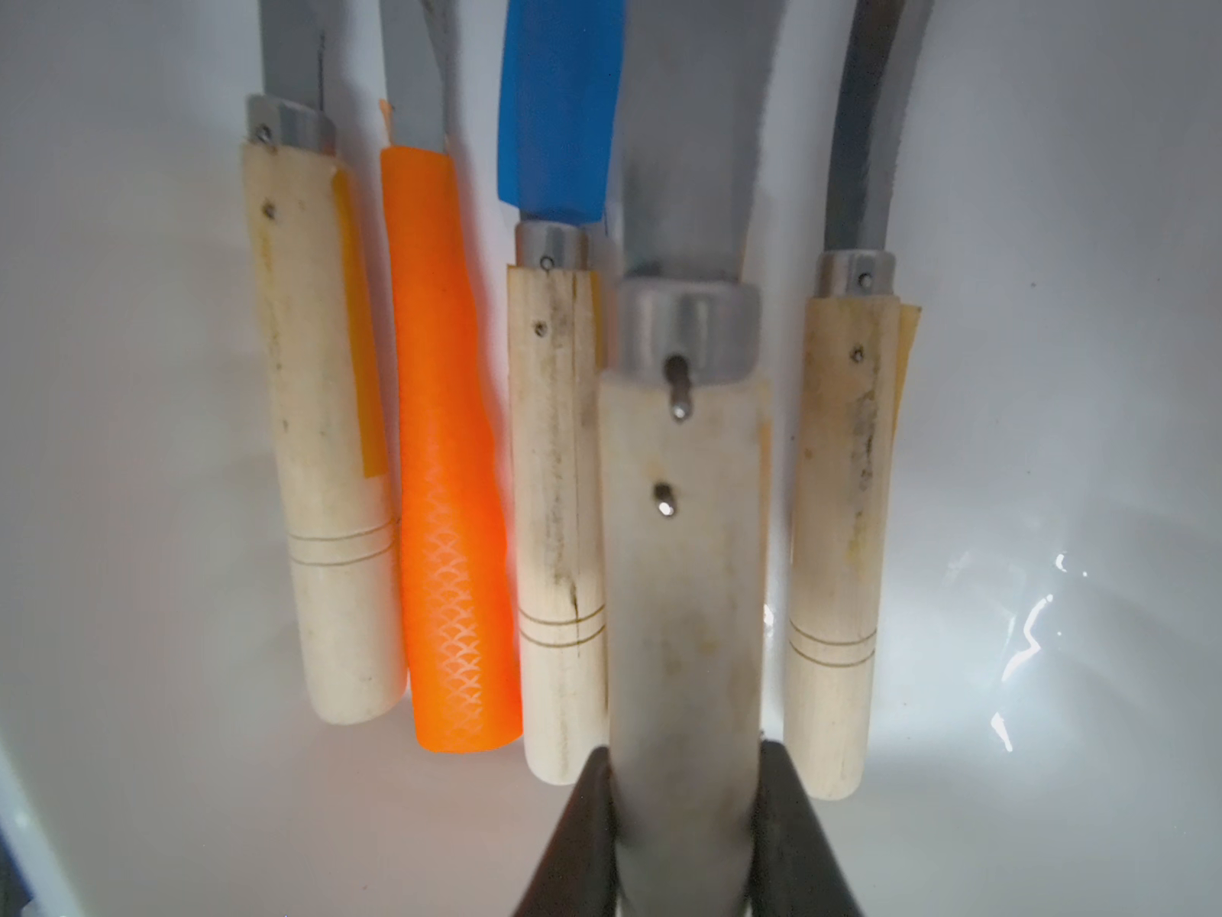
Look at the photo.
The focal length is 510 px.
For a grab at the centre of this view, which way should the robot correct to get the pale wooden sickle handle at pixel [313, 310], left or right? left
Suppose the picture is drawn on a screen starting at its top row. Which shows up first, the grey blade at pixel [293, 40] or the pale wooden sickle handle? the grey blade
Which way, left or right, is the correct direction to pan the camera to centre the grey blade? left
